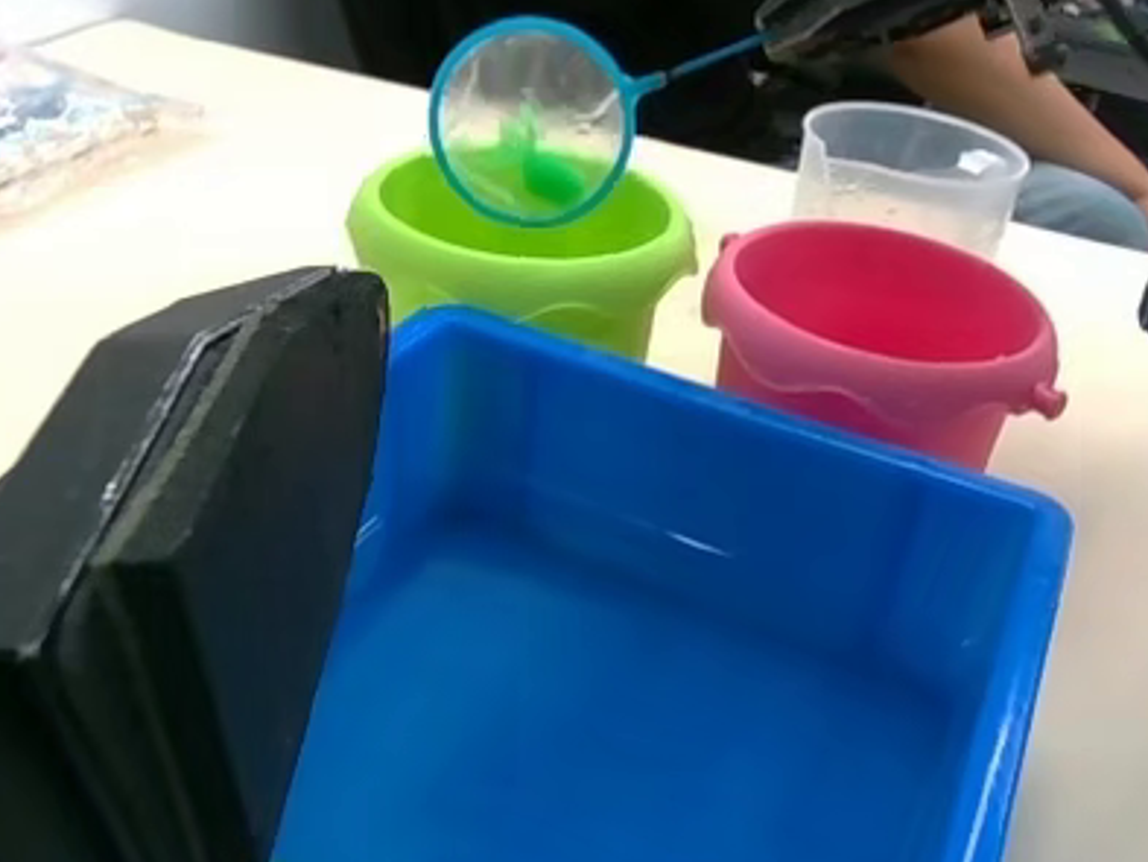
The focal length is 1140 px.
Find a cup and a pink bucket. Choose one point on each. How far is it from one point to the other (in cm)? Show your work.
Cup: pixel (585, 279), depth ≈ 34.1 cm
Pink bucket: pixel (904, 325), depth ≈ 39.3 cm
Gap across the image ≈ 10.5 cm
Depth gap = 39.3 - 34.1 = 5.2 cm
Distance = sqrt(gap across the image^2 + depth gap^2) = sqrt(10.5^2 + 5.2^2) = 11.7 cm
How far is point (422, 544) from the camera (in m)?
0.350
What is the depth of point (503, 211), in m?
0.385
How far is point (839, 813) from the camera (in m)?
0.290
